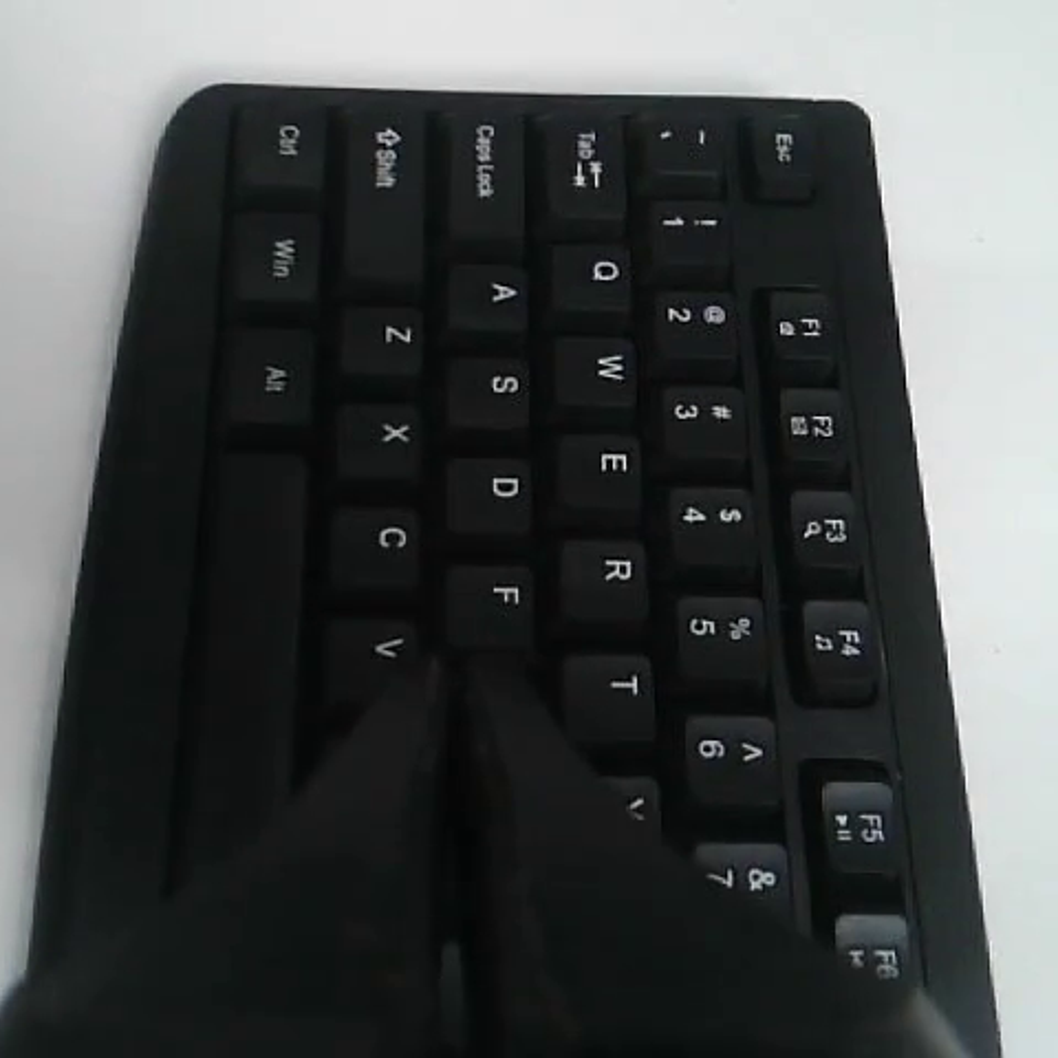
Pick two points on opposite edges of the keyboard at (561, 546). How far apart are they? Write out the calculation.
True size ~ 14.5 cm
Edges: (93, 505), (934, 579)
Size in the image = sqrt((934 - 93)**2 + (579 - 505)**2) = 844 px
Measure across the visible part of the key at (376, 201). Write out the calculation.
True size ~ 1.5 cm
Edges: (344, 201), (424, 201)
Size in the image = 424 - 344 = 80 px
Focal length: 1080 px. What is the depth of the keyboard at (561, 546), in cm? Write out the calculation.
Distance from the camera = focal length * true size / size in the image = 1080 * 14.5 / 844 = 18.6 cm
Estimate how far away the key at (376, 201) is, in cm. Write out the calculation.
Distance from the camera = focal length * true size / size in the image = 1080 * 1.5 / 80 = 20.2 cm
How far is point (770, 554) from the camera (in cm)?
18.5
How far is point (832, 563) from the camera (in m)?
0.182
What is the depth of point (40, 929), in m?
0.168
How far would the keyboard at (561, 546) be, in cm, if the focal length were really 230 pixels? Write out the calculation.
Distance from the camera = focal length * true size / size in the image = 230 * 14.5 / 844 = 4.0 cm
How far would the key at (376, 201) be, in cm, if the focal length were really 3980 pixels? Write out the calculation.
Distance from the camera = focal length * true size / size in the image = 3980 * 1.5 / 80 = 74.6 cm
